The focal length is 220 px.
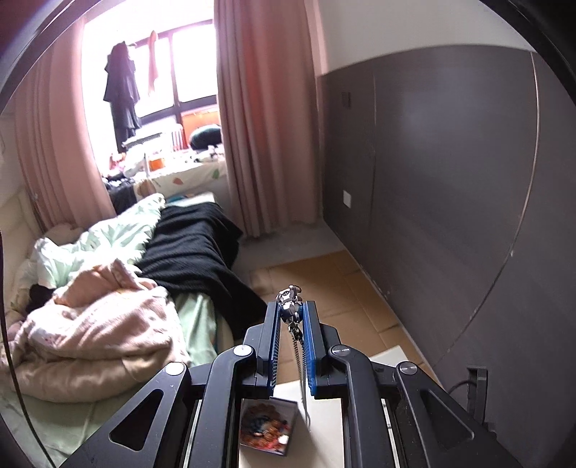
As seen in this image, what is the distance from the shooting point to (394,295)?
102.2cm

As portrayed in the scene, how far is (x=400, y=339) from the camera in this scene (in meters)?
0.902

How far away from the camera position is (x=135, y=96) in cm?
130.6

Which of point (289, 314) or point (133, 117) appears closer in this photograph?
point (289, 314)

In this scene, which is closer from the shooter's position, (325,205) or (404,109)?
(404,109)

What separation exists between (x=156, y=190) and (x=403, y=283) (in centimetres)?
169.5

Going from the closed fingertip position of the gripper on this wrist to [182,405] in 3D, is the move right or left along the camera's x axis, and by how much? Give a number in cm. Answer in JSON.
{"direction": "left", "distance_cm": 3.7}

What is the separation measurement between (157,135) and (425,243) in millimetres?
1805

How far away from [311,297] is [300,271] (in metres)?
0.230

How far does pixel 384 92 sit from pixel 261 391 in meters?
1.047

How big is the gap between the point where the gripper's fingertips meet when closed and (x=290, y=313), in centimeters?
0.7

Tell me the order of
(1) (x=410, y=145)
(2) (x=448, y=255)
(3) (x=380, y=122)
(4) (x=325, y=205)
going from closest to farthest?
(2) (x=448, y=255)
(1) (x=410, y=145)
(3) (x=380, y=122)
(4) (x=325, y=205)

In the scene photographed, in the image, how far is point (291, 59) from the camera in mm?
1030

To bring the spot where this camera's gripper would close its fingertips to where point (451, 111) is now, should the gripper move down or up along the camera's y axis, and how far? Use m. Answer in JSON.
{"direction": "up", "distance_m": 0.463}

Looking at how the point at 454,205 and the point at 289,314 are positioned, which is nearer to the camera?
the point at 289,314

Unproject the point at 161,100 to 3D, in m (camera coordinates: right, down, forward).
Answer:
(-1.395, -1.631, 1.701)

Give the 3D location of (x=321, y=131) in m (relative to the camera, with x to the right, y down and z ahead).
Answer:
(0.228, -0.860, 1.431)

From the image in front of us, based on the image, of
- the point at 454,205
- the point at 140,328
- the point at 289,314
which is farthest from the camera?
the point at 454,205

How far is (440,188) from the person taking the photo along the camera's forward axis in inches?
24.01

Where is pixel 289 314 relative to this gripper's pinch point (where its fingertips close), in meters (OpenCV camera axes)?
(0.000, 0.002, -0.007)

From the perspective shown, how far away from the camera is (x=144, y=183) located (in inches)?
53.11

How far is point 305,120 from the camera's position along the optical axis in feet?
4.230

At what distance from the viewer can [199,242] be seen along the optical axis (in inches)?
35.23

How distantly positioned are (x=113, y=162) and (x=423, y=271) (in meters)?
2.791

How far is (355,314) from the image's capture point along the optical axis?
3.511 ft

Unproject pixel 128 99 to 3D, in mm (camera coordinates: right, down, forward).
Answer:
(-1380, -1291, 1176)

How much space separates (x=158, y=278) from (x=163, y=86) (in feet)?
7.541
